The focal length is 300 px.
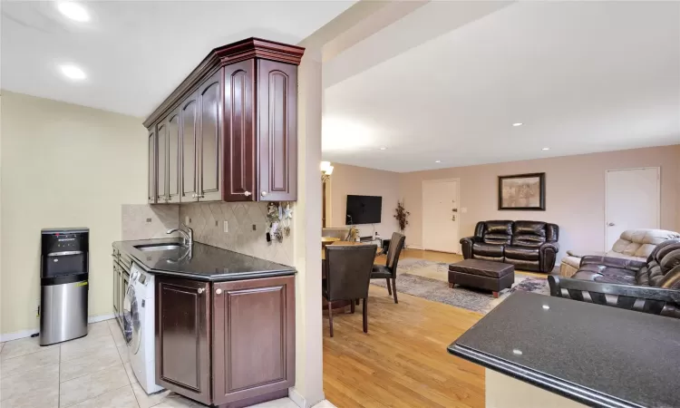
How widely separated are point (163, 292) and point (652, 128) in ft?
19.8

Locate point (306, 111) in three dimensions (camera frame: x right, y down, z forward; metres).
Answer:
(-0.22, -0.58, 1.90)

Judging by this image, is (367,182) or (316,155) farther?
(367,182)

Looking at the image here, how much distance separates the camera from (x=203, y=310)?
1.79m

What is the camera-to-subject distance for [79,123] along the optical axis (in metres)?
3.12

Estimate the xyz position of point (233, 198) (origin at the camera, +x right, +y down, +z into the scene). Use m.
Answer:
(-0.69, -0.04, 1.93)

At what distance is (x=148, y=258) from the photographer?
2350 mm

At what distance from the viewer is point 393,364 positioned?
7.96ft

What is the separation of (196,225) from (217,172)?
1.77 m

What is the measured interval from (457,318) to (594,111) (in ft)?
9.17

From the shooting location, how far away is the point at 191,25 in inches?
67.5

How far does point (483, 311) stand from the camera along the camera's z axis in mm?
3596

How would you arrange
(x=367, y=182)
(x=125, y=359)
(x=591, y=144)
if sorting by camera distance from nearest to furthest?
(x=125, y=359) → (x=591, y=144) → (x=367, y=182)

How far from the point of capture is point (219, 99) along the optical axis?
196 cm

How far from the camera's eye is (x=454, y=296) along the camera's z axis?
420 centimetres

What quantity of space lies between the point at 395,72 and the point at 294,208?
4.54 ft

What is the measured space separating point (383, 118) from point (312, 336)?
264cm

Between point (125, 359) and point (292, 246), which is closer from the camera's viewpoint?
point (292, 246)

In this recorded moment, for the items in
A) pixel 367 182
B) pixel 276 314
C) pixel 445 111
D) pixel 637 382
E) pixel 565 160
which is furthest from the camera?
pixel 367 182

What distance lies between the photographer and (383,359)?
251cm

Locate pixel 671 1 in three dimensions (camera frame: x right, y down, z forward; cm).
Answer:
(175, -107, 158)

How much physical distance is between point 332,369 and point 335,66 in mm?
2302
